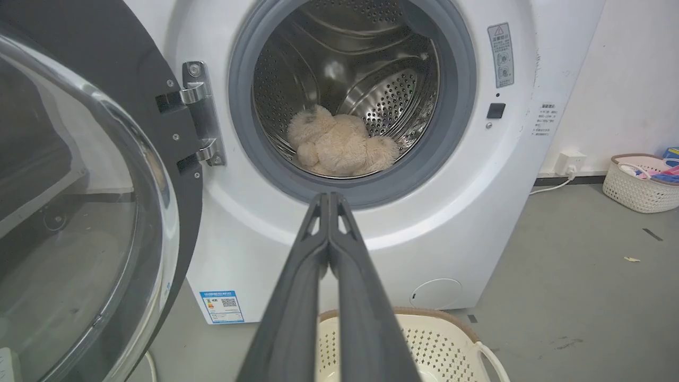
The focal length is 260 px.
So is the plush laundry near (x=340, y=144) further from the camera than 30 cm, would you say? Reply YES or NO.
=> YES
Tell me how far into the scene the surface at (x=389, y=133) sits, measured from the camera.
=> approx. 50.1 cm
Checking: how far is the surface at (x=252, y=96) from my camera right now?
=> approx. 35.2 cm
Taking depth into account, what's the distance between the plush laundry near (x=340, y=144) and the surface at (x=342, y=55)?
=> approx. 15.1 cm
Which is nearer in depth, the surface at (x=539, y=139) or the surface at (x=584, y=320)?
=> the surface at (x=539, y=139)
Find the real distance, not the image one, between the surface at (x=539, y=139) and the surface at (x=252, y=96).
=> approx. 42.4 cm
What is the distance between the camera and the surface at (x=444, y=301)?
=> approx. 57.4 cm
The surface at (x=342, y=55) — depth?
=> approx. 43.9 cm
